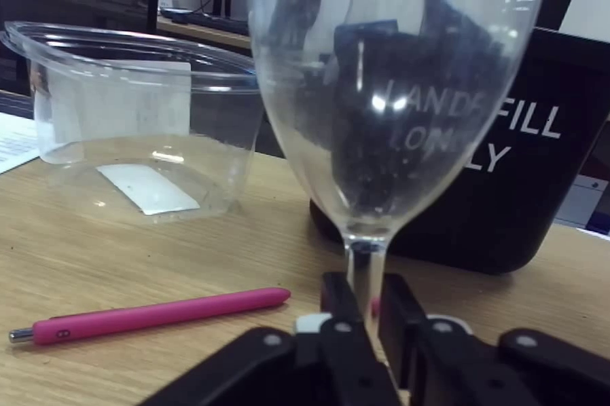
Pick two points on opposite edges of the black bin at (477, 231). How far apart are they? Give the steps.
Actual size ≈ 17.0 cm
Edges: (451, 266), (601, 42)
Size in pixels = sqrt((601 - 451)^2 + (266 - 42)^2) = 270 px
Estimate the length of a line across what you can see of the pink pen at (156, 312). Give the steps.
Actual size ≈ 14.6 cm
Edges: (9, 337), (290, 291)
Size in pixels = sqrt((290 - 9)^2 + (337 - 291)^2) = 285 px
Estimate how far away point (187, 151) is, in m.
0.35
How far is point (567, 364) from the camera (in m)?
0.11
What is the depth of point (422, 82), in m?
0.12
